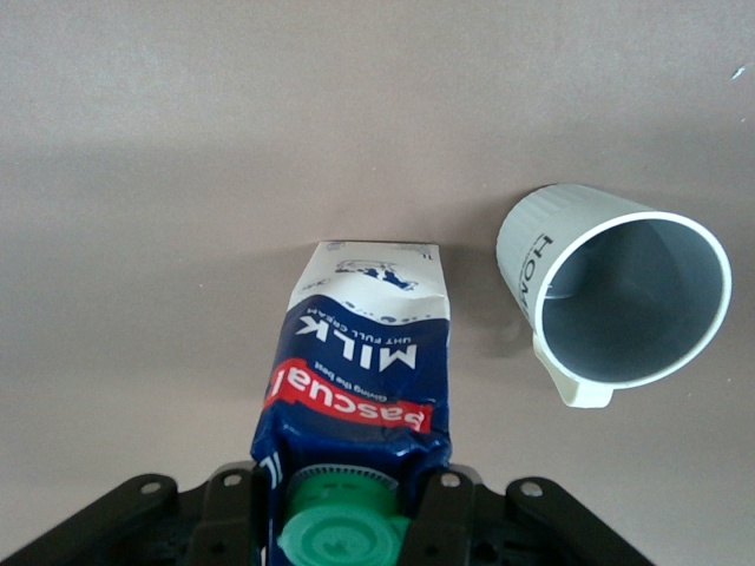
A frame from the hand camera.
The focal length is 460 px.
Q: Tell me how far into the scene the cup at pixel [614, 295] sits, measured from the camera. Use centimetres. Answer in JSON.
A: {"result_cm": 26.4}
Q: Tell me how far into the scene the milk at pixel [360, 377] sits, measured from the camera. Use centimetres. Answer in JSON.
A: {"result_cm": 14.3}
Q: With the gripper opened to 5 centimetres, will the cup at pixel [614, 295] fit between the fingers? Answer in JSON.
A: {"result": false}
